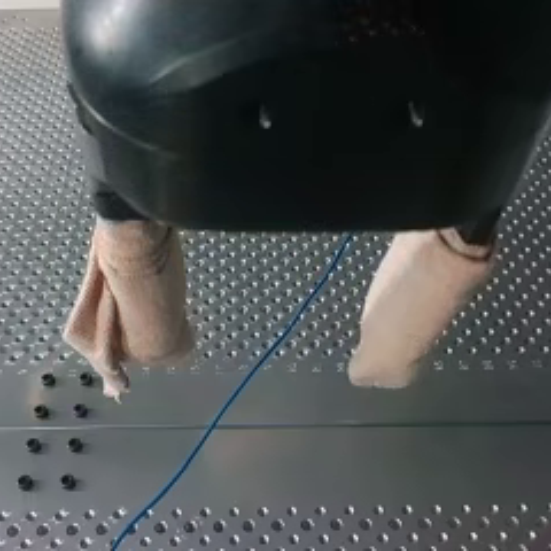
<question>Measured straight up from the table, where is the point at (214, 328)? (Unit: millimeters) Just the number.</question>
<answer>0</answer>
